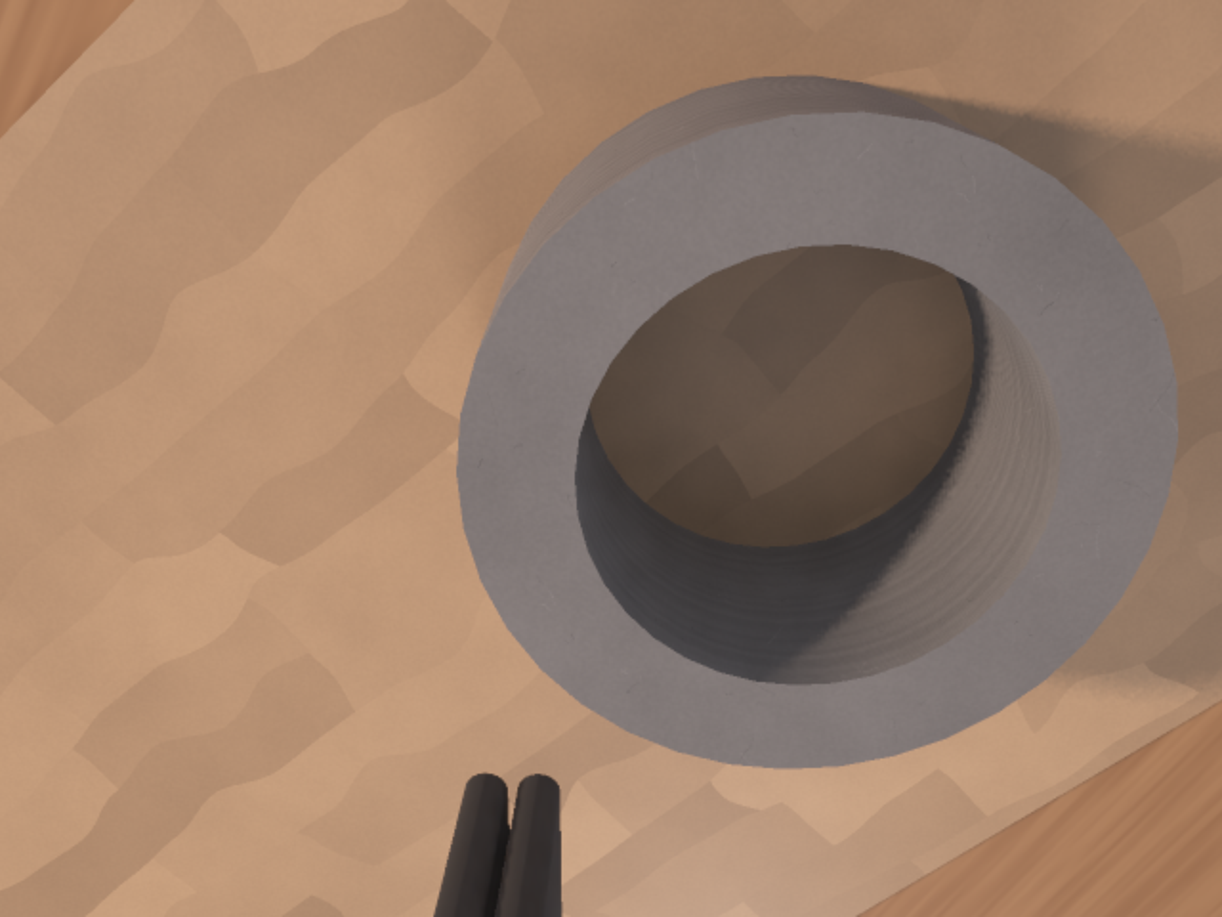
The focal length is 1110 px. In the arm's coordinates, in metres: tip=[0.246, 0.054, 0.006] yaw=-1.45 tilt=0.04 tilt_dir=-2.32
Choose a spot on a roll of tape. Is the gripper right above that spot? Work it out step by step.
Roll of tape: pixel (883, 589)
Spot straight below the gripper: (568, 443)
Error right in the image ~ 0.057 m
Error up in the image ~ -0.039 m
Image right, in the arm's axes = (cos(yaw), sin(yaw)) = (cos(-1.45), sin(-1.45)) = (0.121, -0.993)
Image up, in the arm's axes = (-sin(yaw), cos(yaw)) = (0.993, 0.121)
Move = error right * image right + error up * image up = 0.057 * (0.121, -0.993) + (-0.039) * (0.993, 0.121) = (-0.032, -0.061) m
New position = tip + move = (0.246, 0.054) + (-0.032, -0.061) = (0.214, -0.007) m
Length of the move = sqrt((-0.032)**2 + (-0.061)**2) = 0.069 m
Lined up (within 0.02 m)? 0.069 >= 0.02, so no
